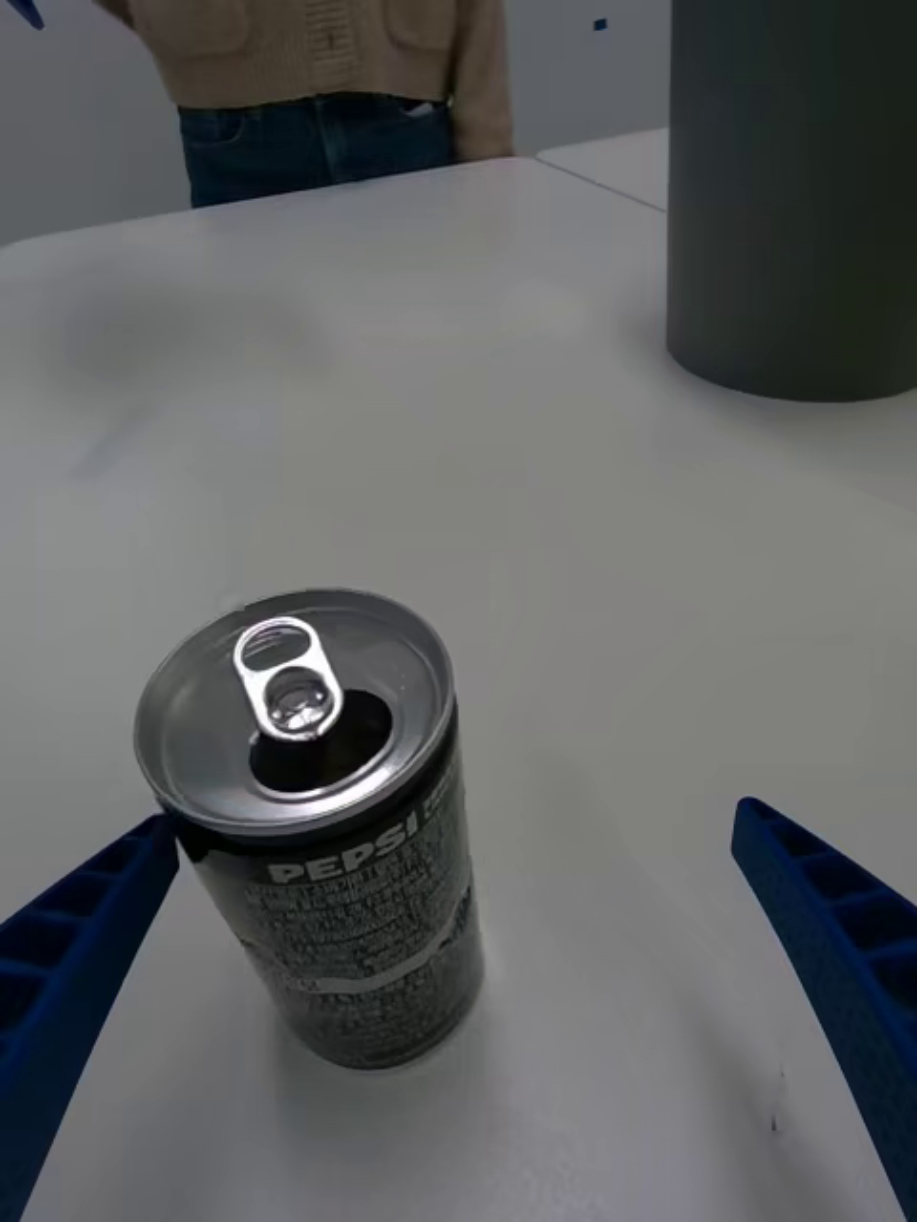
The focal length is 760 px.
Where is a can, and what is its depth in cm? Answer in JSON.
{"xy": [319, 778], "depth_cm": 11.3}
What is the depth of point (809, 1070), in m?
0.165
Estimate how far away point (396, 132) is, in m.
0.868
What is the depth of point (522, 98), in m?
1.698
